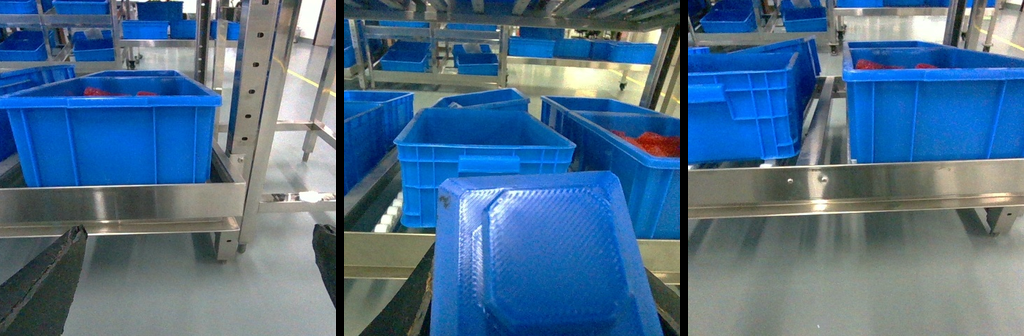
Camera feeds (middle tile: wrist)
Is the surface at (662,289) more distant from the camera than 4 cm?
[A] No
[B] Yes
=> B
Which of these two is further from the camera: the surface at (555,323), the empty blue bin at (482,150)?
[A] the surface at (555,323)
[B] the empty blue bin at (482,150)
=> B
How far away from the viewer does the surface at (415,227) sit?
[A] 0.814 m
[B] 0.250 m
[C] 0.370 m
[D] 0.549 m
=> D
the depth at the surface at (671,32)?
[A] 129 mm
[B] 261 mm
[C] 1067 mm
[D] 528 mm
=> C
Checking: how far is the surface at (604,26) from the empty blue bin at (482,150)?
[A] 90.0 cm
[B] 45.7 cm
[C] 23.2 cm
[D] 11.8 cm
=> A
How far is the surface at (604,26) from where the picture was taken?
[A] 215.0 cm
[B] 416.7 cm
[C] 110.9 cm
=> C
